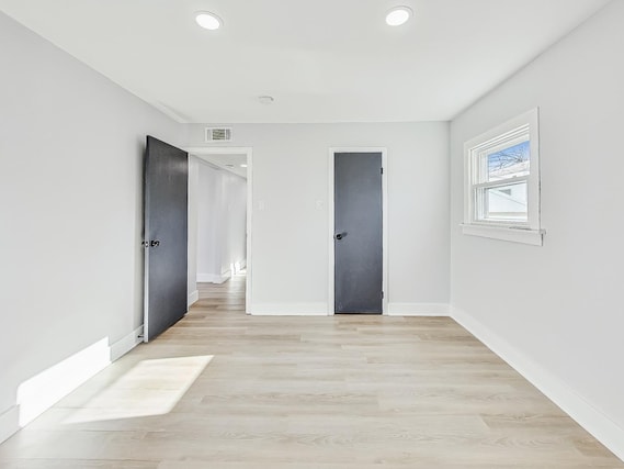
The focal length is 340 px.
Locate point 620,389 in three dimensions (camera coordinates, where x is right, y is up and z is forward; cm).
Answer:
(158, -79, 172)

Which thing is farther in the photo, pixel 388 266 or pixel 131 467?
pixel 388 266

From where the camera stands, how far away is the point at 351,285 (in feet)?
13.6

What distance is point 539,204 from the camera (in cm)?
236

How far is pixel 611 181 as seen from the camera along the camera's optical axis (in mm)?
1774

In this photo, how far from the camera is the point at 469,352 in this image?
9.81ft

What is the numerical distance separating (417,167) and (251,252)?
2.27 meters

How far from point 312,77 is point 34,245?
2.26 m

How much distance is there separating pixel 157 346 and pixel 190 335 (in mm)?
352

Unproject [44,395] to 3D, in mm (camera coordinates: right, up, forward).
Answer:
(-1674, -1009, 2126)

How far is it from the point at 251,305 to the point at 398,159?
2536 mm

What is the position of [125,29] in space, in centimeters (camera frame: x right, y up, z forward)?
(-113, 124, 205)

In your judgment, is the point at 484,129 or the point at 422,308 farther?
the point at 422,308

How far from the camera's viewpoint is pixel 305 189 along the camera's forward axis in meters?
4.14

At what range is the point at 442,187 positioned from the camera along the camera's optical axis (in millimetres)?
4072

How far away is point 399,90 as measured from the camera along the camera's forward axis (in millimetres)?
3032

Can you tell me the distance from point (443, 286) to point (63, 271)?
377 cm

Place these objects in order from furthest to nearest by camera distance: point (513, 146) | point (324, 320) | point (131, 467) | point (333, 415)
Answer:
point (324, 320), point (513, 146), point (333, 415), point (131, 467)

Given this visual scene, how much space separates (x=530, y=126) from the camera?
246cm

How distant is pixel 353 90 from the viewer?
303 centimetres

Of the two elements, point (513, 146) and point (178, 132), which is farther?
point (178, 132)

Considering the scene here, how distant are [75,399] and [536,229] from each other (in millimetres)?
3376

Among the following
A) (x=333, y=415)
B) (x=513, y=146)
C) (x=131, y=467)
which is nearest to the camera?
(x=131, y=467)
